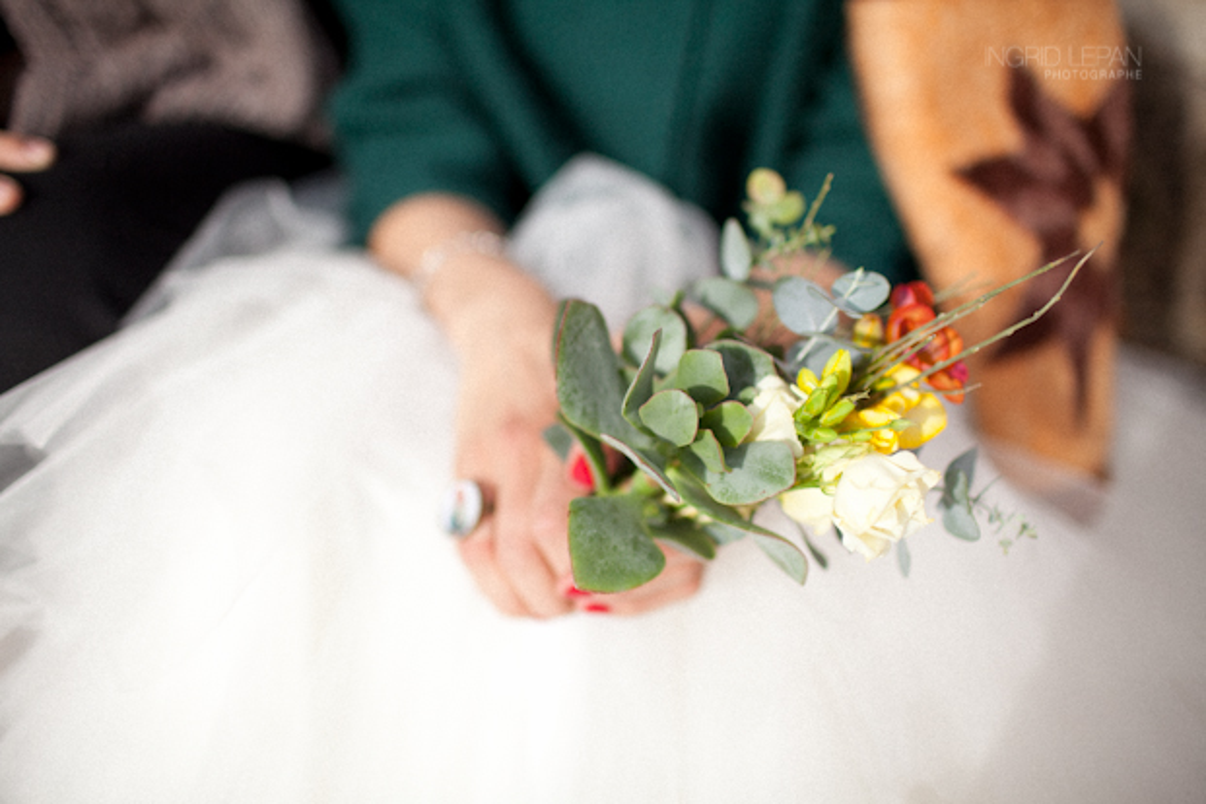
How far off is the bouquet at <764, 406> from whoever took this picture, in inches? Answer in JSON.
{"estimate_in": 11.1}
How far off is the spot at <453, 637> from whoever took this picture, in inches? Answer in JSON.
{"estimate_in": 15.7}
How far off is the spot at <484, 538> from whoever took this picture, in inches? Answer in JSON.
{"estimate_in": 15.8}
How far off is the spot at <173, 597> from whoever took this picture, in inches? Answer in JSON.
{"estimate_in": 14.6}
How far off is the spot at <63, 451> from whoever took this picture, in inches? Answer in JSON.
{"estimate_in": 15.6}
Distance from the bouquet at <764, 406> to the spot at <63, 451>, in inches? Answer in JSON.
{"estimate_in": 14.9}
